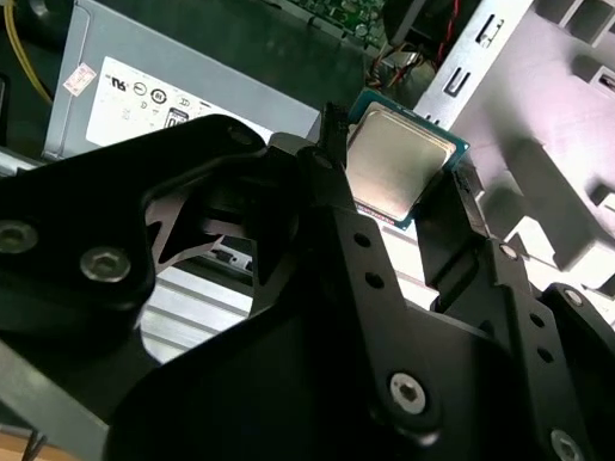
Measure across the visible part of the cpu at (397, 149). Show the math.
True size ≈ 3.3 cm
Edges: (366, 206), (416, 116)
Size in pixels = √((416 − 366)² + (206 − 116)²) = 103 px
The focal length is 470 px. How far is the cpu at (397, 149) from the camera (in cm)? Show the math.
Distance from the camera = focal length × true size / size in pixels = 470 × 3.3 / 103 = 15.1 cm
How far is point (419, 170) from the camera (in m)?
0.148
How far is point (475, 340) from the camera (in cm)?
8.8
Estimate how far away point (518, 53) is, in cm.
34.2
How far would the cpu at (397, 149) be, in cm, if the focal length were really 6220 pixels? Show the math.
Distance from the camera = focal length × true size / size in pixels = 6220 × 3.3 / 103 = 199.3 cm
